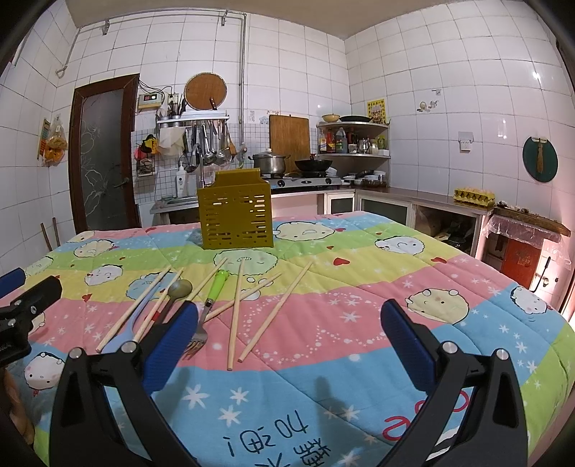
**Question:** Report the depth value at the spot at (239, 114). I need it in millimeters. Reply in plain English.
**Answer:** Estimated at 1685 mm.

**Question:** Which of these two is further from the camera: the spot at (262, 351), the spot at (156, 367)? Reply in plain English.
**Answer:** It's the spot at (262, 351).

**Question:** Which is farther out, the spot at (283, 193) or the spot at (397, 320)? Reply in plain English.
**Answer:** The spot at (283, 193) is farther.

